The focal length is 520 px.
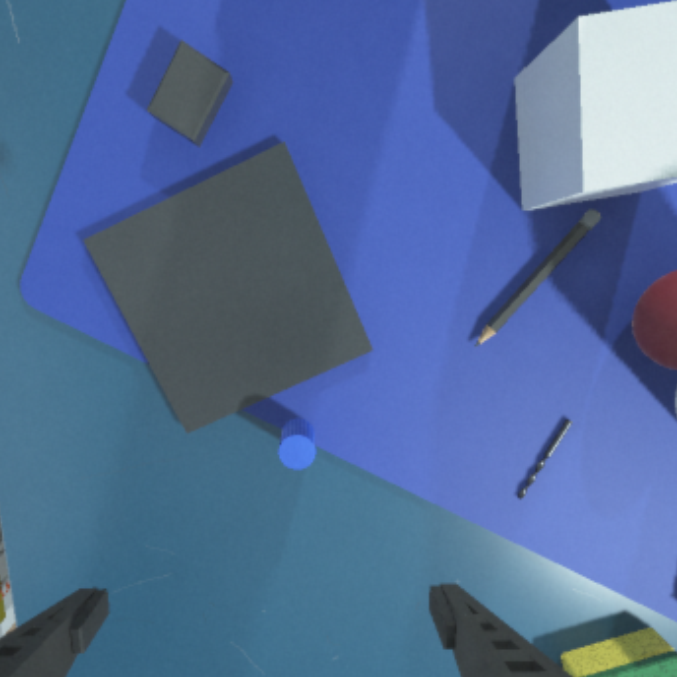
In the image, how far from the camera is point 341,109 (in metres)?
0.26

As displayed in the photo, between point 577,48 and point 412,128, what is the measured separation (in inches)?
3.02

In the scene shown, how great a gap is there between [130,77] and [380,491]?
0.787 feet

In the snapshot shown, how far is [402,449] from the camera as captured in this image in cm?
28.3

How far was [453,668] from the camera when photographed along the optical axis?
0.30 metres

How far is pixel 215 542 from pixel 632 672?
24.8cm

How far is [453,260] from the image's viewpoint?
0.27 meters

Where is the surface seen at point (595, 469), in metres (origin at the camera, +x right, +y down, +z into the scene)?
(0.143, 0.075, 0.291)

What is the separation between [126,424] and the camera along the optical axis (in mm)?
275

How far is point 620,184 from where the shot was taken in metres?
0.21

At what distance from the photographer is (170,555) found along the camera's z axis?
28.5cm

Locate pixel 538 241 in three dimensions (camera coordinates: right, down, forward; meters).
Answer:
(0.099, -0.047, 0.276)

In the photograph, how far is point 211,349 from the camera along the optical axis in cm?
26.5
